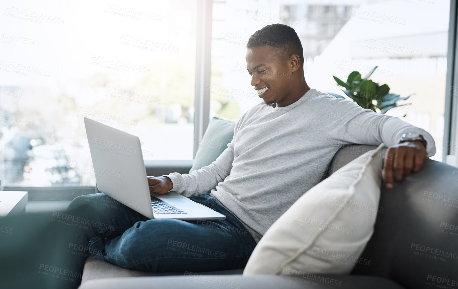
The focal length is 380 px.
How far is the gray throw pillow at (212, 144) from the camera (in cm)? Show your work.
Endpoints: (215, 117), (191, 172)
Physical span ≈ 31.5 cm
Span in the image = √((215 − 191)² + (172 − 117)²) = 60 px
Depth = focal length × physical span ÷ span in the image = 380 × 31.5 ÷ 60 = 199.5 cm
